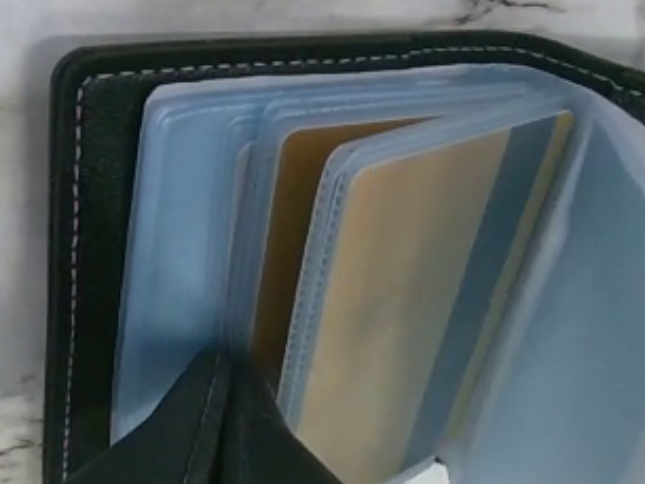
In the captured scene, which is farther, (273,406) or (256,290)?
(256,290)

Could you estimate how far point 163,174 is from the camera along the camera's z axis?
0.122m

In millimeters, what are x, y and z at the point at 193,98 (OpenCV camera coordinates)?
(-19, -21, 119)

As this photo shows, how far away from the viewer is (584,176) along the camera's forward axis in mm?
150

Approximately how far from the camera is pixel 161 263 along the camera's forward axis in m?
0.131

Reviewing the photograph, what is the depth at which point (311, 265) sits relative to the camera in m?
0.135

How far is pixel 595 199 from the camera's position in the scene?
0.149 meters

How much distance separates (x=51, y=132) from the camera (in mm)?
115

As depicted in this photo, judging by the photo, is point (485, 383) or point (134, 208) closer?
point (134, 208)

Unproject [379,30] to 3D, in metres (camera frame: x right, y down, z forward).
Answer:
(0.009, -0.034, 0.137)

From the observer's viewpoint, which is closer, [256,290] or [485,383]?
[256,290]

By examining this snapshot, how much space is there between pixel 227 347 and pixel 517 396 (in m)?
0.062

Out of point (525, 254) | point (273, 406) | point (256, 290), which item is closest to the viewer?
point (273, 406)

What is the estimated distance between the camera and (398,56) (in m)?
0.135

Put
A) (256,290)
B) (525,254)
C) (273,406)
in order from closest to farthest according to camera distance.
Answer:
(273,406)
(256,290)
(525,254)

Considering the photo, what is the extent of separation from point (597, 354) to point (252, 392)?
0.066 metres

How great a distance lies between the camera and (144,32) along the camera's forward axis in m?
0.117

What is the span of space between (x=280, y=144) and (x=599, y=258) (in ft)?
0.205

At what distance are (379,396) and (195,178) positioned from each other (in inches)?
2.37

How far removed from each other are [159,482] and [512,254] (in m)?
0.092

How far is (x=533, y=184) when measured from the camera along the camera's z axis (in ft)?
0.493

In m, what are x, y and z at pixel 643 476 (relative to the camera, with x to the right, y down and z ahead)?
(0.055, 0.041, 0.145)

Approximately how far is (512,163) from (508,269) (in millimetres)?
24
